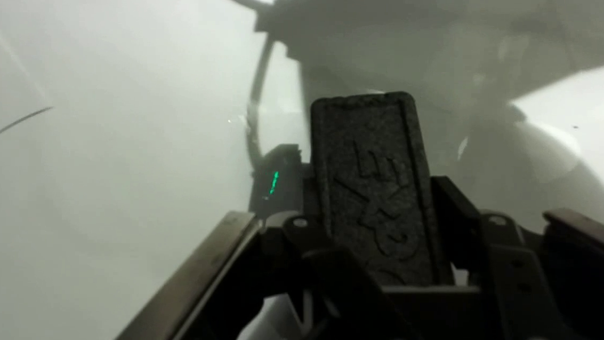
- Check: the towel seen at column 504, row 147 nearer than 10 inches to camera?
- I can't see the towel here.
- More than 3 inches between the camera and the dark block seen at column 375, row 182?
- yes
